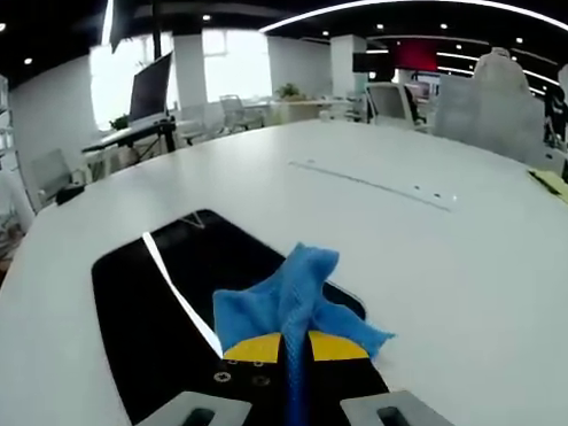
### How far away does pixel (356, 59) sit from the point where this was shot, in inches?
126.8 inches.

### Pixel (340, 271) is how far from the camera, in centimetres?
Around 18.0 centimetres.

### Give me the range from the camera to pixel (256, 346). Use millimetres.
Around 88 millimetres.

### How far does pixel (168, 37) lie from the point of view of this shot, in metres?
Maybe 3.402 metres.

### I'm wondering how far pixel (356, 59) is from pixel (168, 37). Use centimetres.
~354.1 centimetres

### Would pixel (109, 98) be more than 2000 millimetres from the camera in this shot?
yes

